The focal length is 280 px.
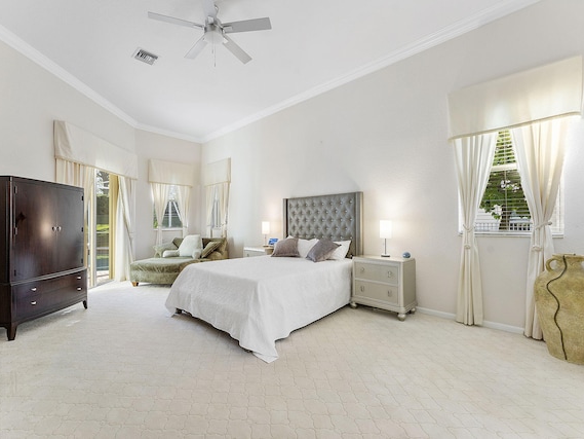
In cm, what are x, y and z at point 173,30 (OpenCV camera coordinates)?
(-135, -215, 313)

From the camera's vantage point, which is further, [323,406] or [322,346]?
[322,346]

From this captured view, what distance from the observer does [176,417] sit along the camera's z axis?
5.53ft

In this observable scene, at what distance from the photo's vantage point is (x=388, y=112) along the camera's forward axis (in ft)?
12.6

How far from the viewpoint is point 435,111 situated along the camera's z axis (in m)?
3.42

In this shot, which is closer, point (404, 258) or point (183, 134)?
point (404, 258)

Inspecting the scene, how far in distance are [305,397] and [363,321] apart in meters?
1.61

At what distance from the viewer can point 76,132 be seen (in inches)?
168

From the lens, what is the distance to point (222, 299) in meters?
2.88

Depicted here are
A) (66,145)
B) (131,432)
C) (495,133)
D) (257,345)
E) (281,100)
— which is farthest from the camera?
(281,100)

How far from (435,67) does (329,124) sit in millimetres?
1622

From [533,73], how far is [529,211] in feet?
4.48

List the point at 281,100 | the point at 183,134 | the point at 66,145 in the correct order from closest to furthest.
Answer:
the point at 66,145
the point at 281,100
the point at 183,134

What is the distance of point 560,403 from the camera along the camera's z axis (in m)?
1.81

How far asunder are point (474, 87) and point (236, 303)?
3476 millimetres

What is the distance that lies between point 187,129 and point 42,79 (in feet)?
9.52

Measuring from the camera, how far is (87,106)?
181 inches

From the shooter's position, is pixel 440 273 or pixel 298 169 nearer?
pixel 440 273

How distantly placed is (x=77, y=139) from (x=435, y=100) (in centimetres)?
522

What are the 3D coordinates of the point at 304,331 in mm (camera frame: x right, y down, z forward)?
(134, 1232, 3031)

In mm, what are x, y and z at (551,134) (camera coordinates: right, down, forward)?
(2504, -822, 2679)

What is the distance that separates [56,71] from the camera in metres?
3.90

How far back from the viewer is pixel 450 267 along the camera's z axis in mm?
3343
